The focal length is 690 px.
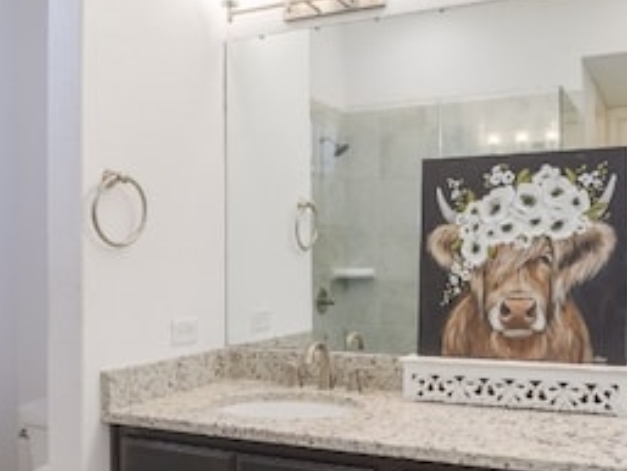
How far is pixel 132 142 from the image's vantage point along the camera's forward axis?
203 cm

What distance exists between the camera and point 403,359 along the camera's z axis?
1975 mm

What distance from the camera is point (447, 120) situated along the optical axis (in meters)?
2.10

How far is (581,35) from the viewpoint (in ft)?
6.36

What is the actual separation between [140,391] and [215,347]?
1.30 feet

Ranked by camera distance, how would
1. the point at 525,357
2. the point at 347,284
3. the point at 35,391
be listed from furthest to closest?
the point at 35,391 → the point at 347,284 → the point at 525,357

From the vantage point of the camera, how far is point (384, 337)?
213 centimetres

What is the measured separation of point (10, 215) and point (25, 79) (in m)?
0.55

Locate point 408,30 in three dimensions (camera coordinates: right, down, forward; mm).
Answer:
(308, -633, 2205)

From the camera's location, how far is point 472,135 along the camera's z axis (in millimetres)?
2053

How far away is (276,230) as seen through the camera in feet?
7.74

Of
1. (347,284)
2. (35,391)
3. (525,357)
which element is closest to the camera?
(525,357)

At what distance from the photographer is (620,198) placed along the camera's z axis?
1813 millimetres

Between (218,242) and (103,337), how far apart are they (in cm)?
59

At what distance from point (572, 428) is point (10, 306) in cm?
222

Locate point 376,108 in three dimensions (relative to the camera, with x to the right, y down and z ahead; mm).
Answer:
(211, -395, 2226)

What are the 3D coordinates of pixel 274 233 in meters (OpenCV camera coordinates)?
(-0.12, 0.00, 2.36)

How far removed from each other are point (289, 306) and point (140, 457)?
713 mm

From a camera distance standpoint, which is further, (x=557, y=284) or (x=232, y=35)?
(x=232, y=35)

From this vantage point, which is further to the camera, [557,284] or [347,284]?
[347,284]

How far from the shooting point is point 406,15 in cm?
221

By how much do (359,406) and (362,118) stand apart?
916 mm
